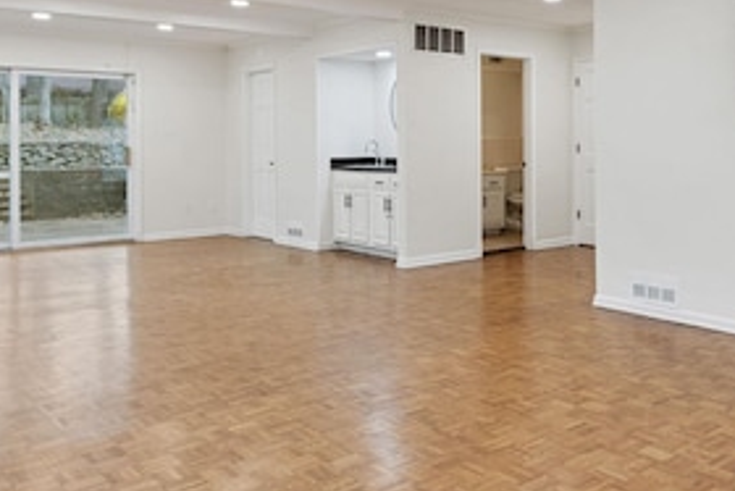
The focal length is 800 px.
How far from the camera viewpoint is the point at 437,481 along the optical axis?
2.92 metres

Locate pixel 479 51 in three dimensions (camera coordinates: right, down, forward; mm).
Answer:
(1115, -1941, 7798)

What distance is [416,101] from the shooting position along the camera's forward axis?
7.51 meters

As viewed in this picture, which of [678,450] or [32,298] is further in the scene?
[32,298]

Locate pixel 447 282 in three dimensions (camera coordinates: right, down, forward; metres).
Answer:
(0.70, 0.30, 6.82)

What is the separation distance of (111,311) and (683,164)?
409cm

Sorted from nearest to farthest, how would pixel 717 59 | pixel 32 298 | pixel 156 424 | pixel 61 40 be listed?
pixel 156 424, pixel 717 59, pixel 32 298, pixel 61 40

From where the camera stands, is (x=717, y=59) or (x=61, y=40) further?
(x=61, y=40)

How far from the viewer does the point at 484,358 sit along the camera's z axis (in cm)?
444

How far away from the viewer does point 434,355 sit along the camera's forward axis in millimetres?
4558

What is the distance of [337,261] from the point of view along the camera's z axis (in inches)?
323

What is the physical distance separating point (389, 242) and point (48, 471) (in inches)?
202

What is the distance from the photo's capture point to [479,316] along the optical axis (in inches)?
216

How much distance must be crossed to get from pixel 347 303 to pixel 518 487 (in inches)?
133

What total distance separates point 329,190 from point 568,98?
278 cm

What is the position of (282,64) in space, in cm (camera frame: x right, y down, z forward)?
(-94, -211, 943)

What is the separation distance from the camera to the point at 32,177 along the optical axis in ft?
31.7

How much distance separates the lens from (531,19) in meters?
7.79

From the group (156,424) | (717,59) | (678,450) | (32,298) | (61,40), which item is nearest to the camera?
(678,450)

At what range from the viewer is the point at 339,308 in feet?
19.5

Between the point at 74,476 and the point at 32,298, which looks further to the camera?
the point at 32,298

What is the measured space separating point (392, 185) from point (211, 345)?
3310 mm

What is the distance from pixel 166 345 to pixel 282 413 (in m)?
1.57
